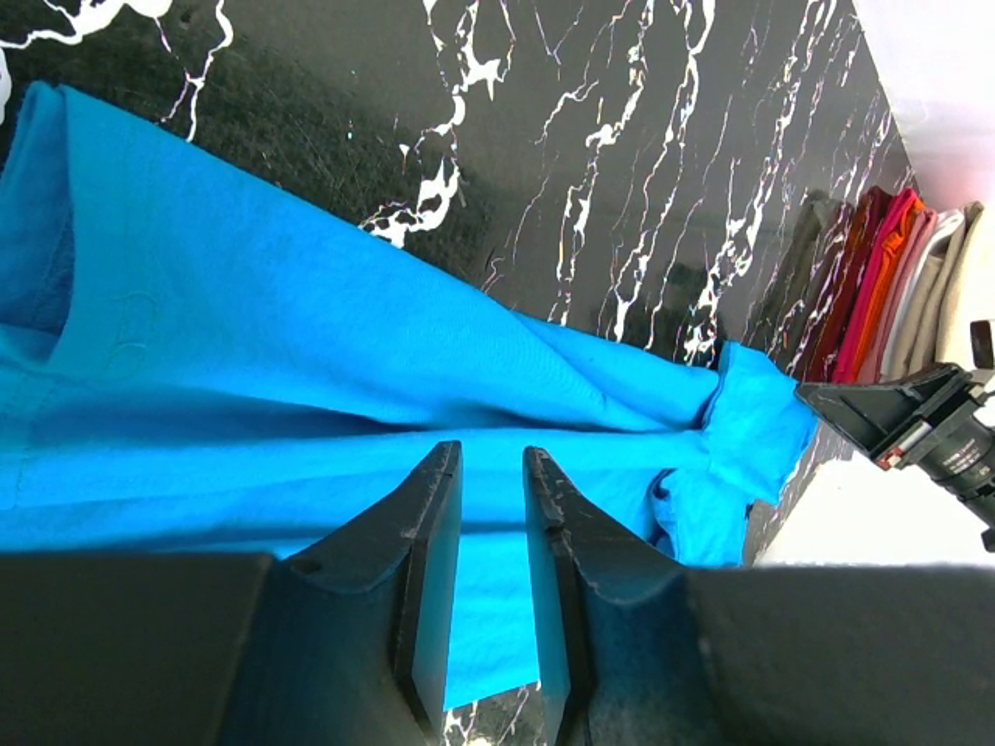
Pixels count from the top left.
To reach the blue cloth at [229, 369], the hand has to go left.
